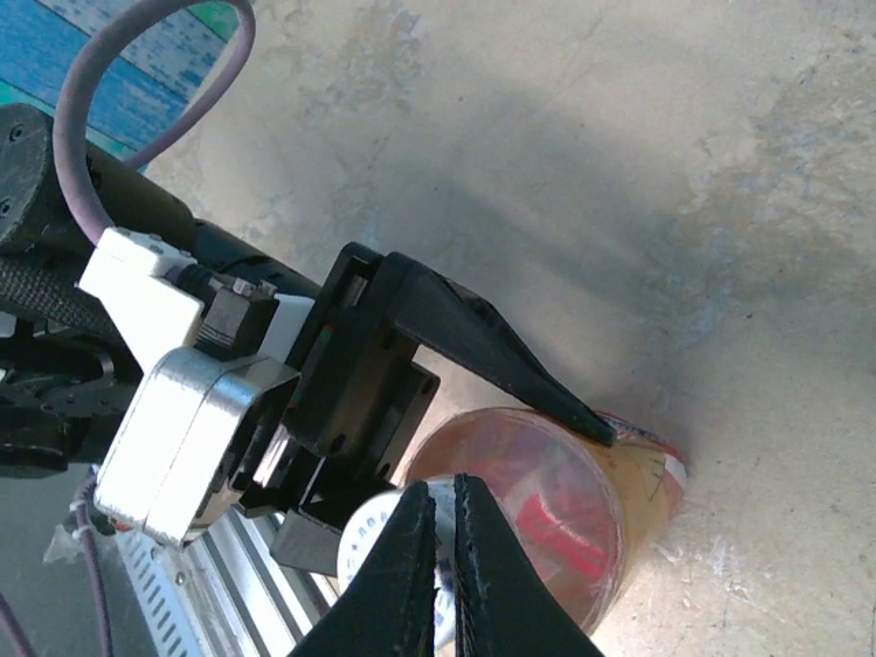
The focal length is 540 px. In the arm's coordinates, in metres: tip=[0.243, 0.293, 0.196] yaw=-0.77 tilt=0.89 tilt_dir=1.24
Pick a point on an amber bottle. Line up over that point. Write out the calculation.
Amber bottle: pixel (575, 500)
Where the gripper would land: (457, 507)
Offset right in the picture ≈ 0.009 m
Offset up in the picture ≈ 0.001 m
Picture right, in the arm's axes = (cos(yaw), sin(yaw)) = (cos(-0.77), sin(-0.77)) = (0.718, -0.696)
Picture up, in the arm's axes = (-sin(yaw), cos(yaw)) = (0.696, 0.718)
Move = offset right · picture right + offset up · picture up = 0.009 · (0.718, -0.696) + 0.001 · (0.696, 0.718) = (0.007, -0.006) m
Target = tip + move = (0.243, 0.293) + (0.007, -0.006) = (0.250, 0.287) m
Distance to move = √(0.007² + (-0.006)²) = 0.009 m
Lined up to begin with (within 0.02 m)? 0.009 < 0.02, so yes
